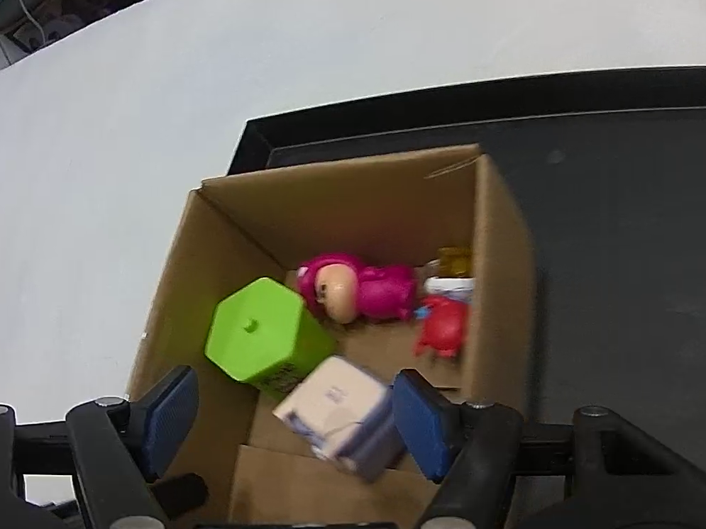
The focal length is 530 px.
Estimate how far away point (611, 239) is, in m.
0.244
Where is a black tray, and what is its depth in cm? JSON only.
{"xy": [647, 194], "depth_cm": 24.1}
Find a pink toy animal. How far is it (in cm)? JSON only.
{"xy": [335, 284], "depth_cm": 25.9}
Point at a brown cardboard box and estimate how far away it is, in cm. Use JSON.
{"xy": [394, 207], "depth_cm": 23.9}
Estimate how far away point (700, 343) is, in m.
0.199
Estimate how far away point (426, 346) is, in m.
0.249
